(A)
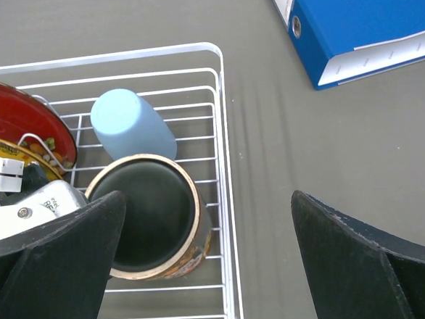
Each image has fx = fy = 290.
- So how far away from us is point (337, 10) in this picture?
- 35.6cm.
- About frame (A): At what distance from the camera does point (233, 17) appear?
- 46.5cm.
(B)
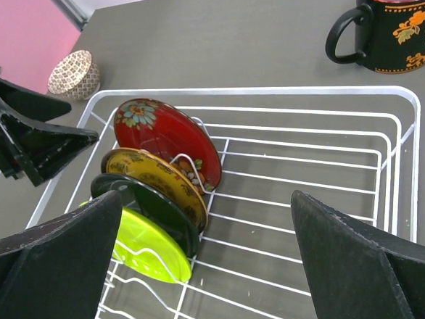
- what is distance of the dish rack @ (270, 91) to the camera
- 30.5cm.
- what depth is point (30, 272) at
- 7.3cm.
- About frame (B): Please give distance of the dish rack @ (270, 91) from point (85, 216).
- 24.7cm.
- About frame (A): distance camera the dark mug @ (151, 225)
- 23.3cm.
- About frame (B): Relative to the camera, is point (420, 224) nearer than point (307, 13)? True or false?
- True.
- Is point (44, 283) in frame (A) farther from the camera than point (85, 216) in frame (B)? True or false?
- False.
